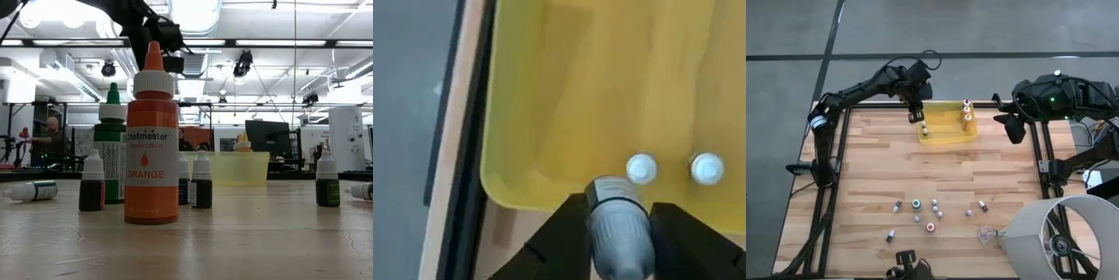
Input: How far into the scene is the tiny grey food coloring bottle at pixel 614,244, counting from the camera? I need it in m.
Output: 0.094 m, roughly.
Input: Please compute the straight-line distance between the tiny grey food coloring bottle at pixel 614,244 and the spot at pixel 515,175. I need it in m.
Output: Close to 0.171 m.
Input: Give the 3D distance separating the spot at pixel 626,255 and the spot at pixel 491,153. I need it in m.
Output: The distance is about 0.155 m.
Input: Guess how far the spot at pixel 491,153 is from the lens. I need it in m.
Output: Around 0.237 m.
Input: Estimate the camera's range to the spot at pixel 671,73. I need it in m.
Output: Estimated at 0.270 m.
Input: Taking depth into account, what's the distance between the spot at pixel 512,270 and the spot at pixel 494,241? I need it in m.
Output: Close to 0.238 m.
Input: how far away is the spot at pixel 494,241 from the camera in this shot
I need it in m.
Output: Close to 0.296 m.
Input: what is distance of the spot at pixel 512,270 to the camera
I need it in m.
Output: Estimated at 0.067 m.
